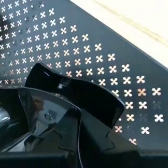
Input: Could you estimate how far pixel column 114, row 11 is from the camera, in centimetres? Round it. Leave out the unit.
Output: 30
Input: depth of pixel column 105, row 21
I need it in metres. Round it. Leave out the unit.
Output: 0.31
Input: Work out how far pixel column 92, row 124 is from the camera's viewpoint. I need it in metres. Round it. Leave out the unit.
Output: 0.08
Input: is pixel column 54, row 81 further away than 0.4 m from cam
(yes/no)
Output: no
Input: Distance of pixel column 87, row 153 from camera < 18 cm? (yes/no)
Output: yes
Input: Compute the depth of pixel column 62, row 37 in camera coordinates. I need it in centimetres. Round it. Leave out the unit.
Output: 17
